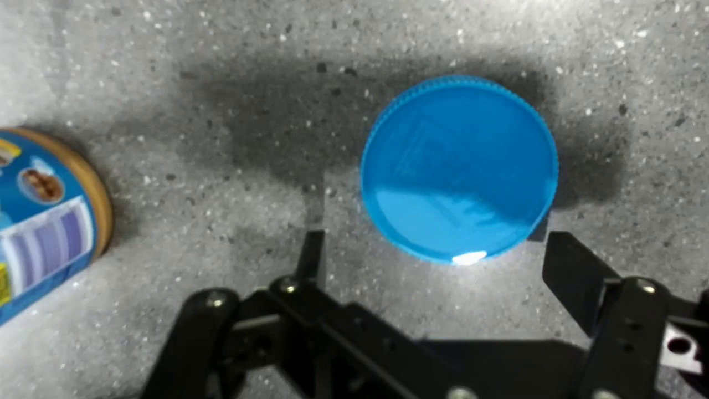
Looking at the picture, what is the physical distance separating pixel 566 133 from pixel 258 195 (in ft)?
0.428

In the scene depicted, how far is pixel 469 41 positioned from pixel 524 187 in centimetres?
5.8

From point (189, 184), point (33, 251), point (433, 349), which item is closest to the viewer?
point (433, 349)

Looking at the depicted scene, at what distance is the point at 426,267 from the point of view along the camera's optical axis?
186 mm

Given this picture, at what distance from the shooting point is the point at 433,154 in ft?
0.444

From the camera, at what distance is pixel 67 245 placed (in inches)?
6.33

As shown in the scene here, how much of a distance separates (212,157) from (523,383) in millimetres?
148

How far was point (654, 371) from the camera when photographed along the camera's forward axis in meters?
0.077

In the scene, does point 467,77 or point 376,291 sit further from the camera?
point 376,291

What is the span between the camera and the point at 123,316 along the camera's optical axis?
0.709ft

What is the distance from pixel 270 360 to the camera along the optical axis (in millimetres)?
117

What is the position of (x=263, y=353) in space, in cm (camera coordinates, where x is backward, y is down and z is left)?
(-11.5, 4.3, 2.7)

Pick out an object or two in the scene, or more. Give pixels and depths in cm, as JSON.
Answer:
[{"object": "lid", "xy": [459, 172], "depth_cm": 13.6}, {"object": "dark-grey counter", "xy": [233, 265], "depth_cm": 19.7}]

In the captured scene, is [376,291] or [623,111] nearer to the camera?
[623,111]

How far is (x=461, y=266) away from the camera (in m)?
0.183

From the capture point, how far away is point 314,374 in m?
0.099

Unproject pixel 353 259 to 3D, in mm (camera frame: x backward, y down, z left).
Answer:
(-189, 27, 2)

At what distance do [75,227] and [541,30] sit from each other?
0.196 metres
